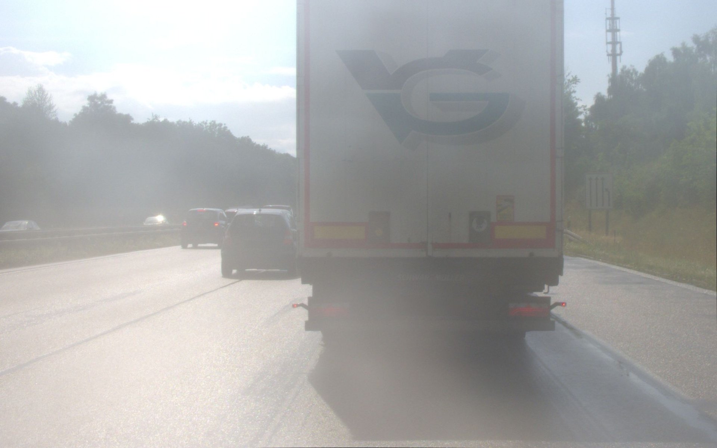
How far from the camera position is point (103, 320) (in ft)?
55.6

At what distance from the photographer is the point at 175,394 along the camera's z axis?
1059 centimetres

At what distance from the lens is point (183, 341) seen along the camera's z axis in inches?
569

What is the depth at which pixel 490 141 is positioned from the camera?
39.2ft

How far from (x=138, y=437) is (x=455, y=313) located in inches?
175

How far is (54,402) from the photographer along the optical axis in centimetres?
992

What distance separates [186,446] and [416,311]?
4.46m

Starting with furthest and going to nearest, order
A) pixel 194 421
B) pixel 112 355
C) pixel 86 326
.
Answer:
pixel 86 326 > pixel 112 355 > pixel 194 421

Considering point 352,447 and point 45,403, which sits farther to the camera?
point 45,403

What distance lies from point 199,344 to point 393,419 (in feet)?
16.5

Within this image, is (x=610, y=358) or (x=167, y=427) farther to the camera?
(x=610, y=358)

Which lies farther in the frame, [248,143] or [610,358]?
[610,358]

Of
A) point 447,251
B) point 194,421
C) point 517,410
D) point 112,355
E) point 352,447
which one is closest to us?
point 352,447

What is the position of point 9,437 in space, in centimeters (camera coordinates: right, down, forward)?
(-229, 143, 846)

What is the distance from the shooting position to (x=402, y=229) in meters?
12.2

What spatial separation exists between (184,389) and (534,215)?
12.2ft

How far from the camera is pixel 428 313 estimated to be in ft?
40.2

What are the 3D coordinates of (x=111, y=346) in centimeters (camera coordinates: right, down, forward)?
(-271, 140, 1418)

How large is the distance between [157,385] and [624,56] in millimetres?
5214

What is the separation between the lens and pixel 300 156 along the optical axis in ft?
39.3

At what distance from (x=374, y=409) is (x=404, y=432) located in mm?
1044

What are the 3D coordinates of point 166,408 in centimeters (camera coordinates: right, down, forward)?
(-145, 144, 979)

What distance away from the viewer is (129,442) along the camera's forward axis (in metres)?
8.48
